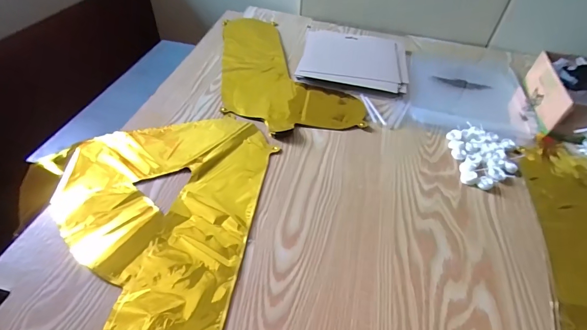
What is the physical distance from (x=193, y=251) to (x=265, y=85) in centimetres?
35.6

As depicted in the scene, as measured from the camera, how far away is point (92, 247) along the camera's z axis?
36.7 cm

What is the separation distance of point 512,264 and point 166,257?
1.321ft

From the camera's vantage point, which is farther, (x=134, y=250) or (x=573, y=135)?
(x=573, y=135)

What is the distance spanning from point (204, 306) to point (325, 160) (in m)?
0.259

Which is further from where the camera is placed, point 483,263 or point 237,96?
point 237,96

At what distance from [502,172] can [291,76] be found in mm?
400

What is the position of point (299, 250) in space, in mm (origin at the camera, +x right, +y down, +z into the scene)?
(7, 100, 381)

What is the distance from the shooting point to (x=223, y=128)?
520 millimetres

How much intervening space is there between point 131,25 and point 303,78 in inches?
35.15

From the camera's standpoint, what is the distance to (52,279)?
0.341 meters

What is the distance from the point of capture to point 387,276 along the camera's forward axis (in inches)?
14.43

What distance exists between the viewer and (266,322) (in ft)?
1.059

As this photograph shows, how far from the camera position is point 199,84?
609mm

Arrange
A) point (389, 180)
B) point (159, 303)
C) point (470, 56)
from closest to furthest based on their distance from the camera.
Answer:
point (159, 303)
point (389, 180)
point (470, 56)

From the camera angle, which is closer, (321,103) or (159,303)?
(159,303)

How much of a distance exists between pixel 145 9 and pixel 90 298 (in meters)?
1.182

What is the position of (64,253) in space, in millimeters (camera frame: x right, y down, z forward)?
(-256, 98, 363)

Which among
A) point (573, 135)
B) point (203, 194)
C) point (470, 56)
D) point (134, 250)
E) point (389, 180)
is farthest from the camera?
point (470, 56)

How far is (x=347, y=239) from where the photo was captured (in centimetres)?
39.6

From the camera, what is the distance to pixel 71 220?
0.391m

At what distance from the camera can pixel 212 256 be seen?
0.368 meters

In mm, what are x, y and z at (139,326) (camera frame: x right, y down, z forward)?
(-148, 155, 311)
